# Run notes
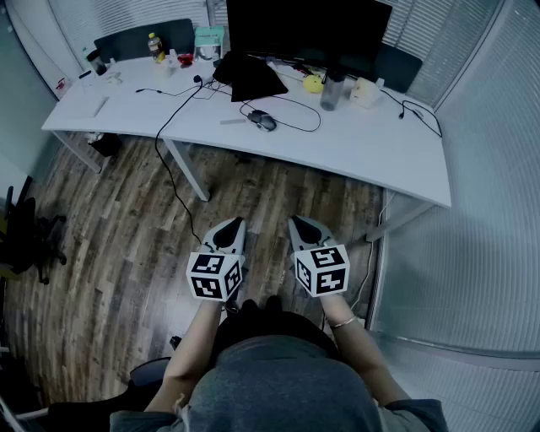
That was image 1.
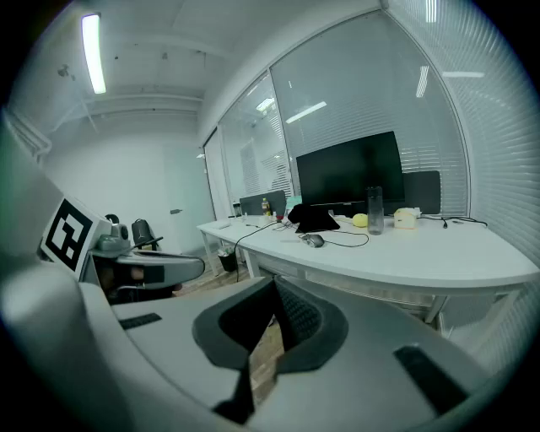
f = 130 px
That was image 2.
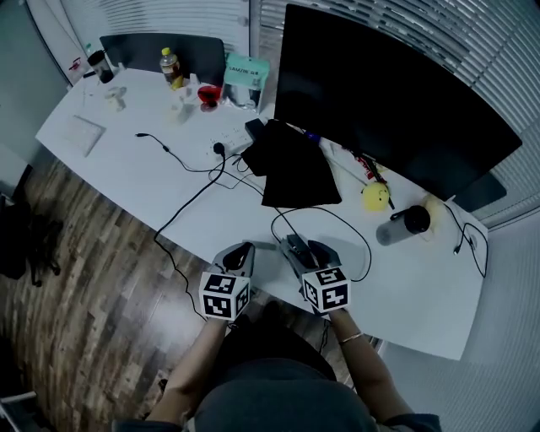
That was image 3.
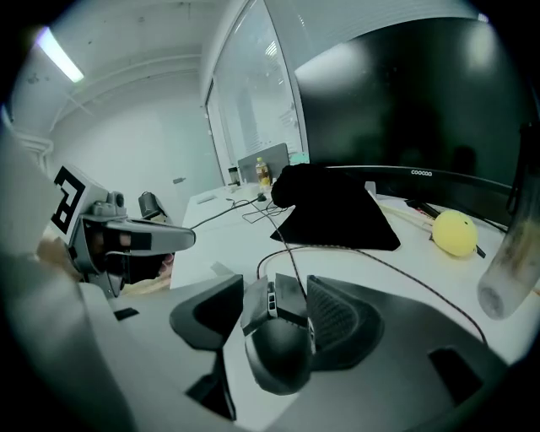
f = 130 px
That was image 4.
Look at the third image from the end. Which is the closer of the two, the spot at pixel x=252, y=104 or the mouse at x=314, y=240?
mouse at x=314, y=240
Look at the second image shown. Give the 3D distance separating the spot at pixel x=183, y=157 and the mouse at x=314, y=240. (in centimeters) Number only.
298
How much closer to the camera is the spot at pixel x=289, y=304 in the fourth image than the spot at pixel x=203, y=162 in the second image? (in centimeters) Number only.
241
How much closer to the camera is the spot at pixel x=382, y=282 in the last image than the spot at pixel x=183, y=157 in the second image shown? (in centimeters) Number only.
210
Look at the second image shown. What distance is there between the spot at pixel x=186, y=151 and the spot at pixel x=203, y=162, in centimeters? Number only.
46
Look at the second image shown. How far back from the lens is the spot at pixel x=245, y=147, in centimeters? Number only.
145
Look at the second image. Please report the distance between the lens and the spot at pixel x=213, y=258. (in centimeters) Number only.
223
